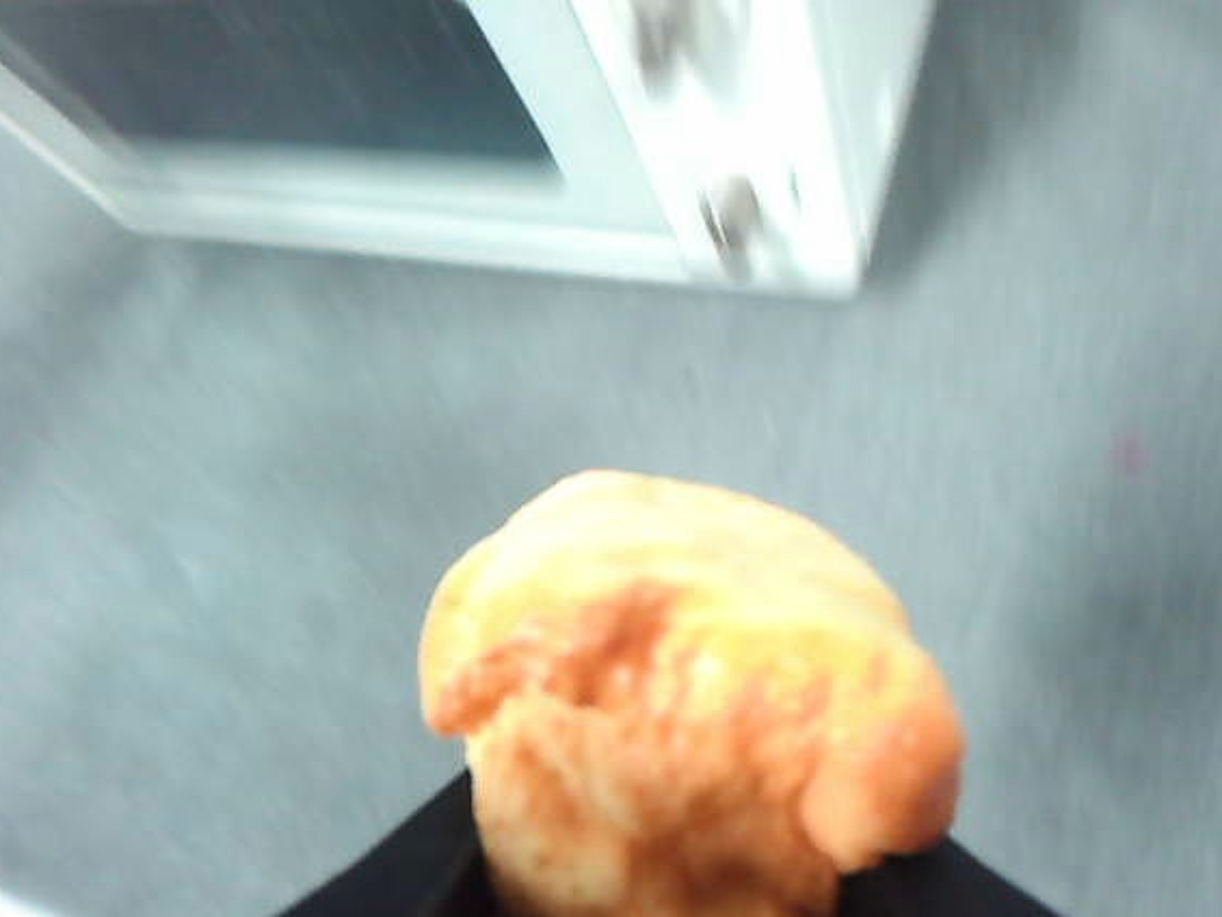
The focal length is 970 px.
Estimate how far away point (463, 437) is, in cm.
40.0
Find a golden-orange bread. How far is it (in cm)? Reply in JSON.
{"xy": [688, 695], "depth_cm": 7.9}
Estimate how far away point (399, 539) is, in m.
0.391
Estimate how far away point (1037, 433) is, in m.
0.332
